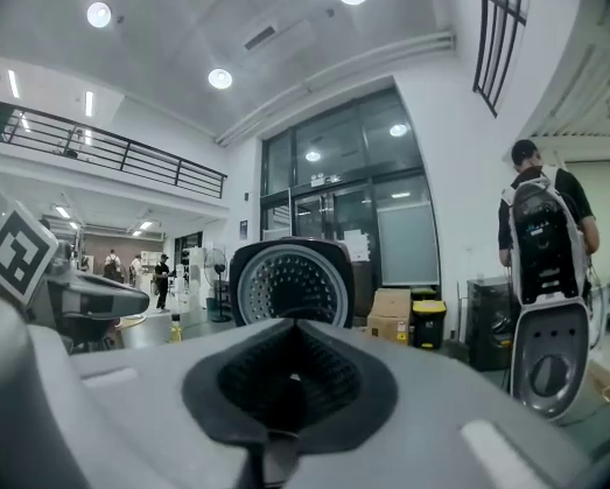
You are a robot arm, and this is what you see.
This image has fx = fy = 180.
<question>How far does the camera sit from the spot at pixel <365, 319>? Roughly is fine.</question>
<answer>2.7 m</answer>
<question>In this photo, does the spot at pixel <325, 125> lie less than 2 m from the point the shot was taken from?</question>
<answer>No</answer>
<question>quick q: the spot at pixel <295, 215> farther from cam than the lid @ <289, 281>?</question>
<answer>Yes</answer>
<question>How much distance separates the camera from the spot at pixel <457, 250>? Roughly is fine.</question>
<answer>1.9 m</answer>
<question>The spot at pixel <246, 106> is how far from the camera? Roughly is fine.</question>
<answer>3.4 m</answer>
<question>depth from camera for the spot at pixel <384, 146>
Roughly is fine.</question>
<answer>2.7 m</answer>
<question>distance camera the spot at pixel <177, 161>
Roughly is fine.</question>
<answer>3.3 m</answer>
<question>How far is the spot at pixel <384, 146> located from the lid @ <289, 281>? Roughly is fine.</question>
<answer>3.3 m</answer>
